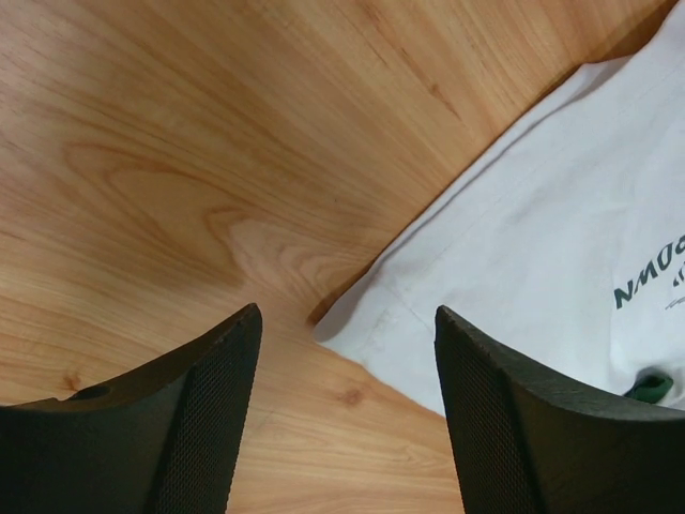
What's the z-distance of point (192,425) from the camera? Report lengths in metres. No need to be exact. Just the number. 0.08
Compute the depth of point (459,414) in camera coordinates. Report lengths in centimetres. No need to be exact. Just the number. 11
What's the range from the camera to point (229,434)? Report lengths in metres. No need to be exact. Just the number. 0.11
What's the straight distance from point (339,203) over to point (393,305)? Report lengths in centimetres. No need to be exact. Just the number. 6
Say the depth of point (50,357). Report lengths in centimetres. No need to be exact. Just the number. 14
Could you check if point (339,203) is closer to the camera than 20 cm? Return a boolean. True
